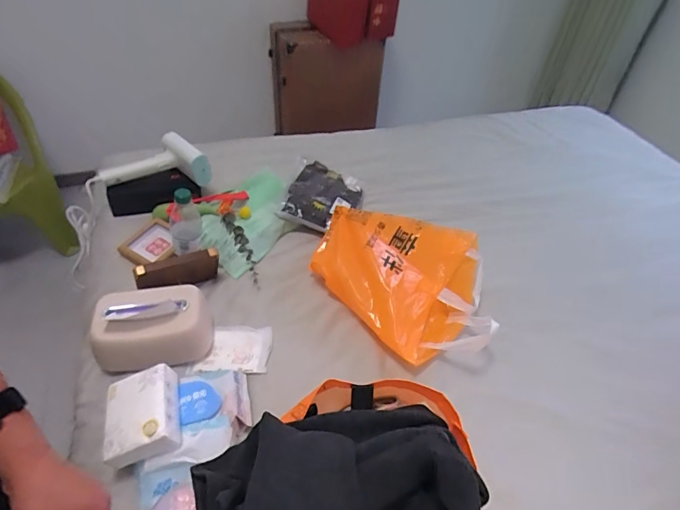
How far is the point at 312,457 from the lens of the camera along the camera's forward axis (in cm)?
46.3

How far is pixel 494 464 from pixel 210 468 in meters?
0.458

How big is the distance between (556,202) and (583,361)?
17.82 inches

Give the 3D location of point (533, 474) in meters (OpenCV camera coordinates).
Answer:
(0.313, 0.355, 0.694)

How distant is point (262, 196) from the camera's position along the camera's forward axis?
105.1cm

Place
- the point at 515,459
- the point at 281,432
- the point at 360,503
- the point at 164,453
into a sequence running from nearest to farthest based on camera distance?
the point at 360,503 → the point at 281,432 → the point at 164,453 → the point at 515,459

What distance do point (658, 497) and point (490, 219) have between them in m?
0.641

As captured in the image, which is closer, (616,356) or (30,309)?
(616,356)

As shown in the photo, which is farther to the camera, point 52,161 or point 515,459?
point 52,161

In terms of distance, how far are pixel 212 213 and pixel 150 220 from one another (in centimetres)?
17.3

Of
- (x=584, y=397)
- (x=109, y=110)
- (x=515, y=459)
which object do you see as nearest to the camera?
(x=515, y=459)

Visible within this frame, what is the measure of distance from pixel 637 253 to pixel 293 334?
0.834 metres

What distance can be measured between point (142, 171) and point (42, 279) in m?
0.921

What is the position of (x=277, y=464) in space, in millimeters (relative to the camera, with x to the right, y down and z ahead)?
(-67, 223, 457)

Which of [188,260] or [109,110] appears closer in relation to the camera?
[188,260]

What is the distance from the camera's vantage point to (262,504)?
0.433 metres

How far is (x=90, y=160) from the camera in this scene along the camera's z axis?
1.517 meters

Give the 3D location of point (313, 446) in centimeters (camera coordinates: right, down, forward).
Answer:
(-2.9, 21.2, 47.5)

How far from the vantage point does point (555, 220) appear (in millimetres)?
1090

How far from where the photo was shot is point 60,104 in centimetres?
146.7

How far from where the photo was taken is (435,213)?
1.105 meters

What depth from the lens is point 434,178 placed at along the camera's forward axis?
3.899 feet

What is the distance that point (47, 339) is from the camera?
1.592m
